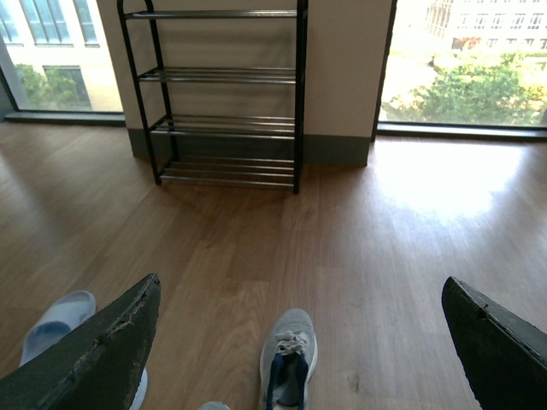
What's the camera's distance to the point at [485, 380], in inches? About 3.2 inches from the camera.
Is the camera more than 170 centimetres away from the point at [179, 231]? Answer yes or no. no
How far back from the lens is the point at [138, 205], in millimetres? Its depth is about 1097 millimetres.
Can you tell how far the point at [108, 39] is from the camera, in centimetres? That's 118.0 centimetres.
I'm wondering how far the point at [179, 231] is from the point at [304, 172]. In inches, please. Just about 21.6 inches.
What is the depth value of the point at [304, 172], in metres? 1.311 metres, roughly.
